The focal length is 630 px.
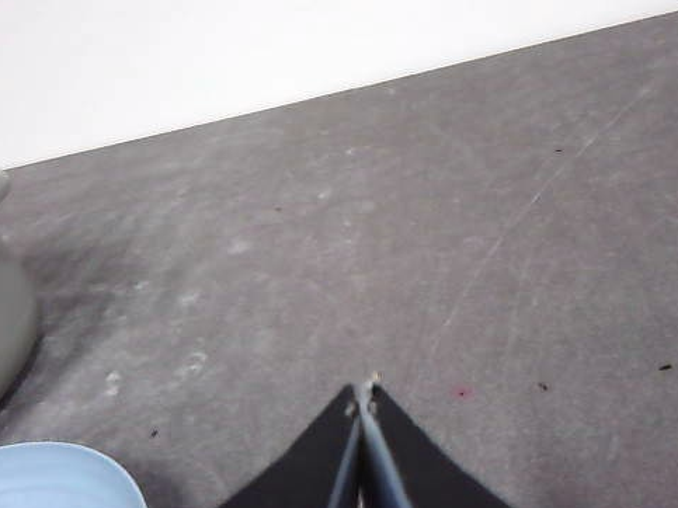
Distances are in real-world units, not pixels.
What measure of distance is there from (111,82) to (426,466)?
2.526 ft

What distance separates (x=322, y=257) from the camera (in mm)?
431

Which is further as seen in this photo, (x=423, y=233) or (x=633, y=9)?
(x=633, y=9)

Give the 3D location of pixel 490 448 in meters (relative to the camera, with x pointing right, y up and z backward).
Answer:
(0.063, -0.081, -0.259)

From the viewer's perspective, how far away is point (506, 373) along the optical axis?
0.959ft

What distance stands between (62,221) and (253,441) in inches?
16.23

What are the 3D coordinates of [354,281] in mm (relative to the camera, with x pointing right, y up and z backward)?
(10, -17, -396)

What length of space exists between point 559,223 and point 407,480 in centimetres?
32.9

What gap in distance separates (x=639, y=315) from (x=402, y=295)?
128 mm

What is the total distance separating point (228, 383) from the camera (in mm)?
344

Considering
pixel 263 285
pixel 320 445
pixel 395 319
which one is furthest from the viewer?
pixel 263 285

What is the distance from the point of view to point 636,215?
372mm

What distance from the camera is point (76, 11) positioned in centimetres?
73.1

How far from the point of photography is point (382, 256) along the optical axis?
41.1 centimetres

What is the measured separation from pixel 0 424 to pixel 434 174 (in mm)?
336

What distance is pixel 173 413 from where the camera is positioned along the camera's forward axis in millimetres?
335

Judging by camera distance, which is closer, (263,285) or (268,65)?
(263,285)

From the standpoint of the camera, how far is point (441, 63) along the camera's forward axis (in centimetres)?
72.4

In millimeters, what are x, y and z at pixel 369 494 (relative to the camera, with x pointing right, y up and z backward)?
(5, -42, -109)

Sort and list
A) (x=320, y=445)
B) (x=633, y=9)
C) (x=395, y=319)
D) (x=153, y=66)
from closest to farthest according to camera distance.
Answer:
(x=320, y=445)
(x=395, y=319)
(x=633, y=9)
(x=153, y=66)

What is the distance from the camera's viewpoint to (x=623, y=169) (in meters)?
0.422

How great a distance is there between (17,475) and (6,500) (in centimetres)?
1.2

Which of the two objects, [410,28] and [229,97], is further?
[229,97]
